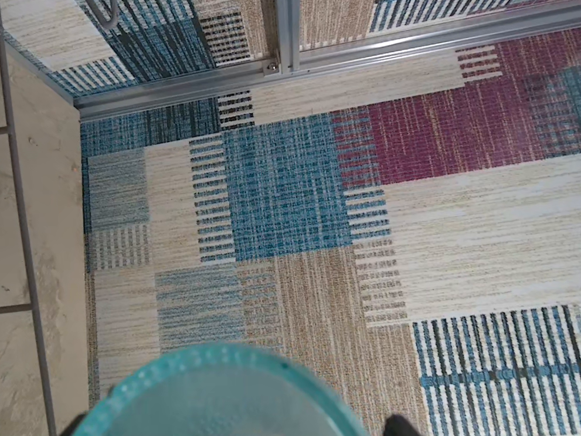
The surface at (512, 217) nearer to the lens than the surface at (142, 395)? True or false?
False
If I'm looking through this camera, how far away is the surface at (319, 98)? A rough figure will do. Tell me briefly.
Maybe 27 in.
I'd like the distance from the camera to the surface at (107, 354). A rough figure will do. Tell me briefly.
Somewhere near 25 in.
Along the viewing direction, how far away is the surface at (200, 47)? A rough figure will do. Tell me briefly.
Roughly 24 in from the viewpoint.
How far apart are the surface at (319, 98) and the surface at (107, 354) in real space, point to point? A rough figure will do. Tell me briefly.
21 in or so.
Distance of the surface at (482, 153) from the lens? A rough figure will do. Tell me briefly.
Around 26 in.
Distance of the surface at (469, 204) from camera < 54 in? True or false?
True
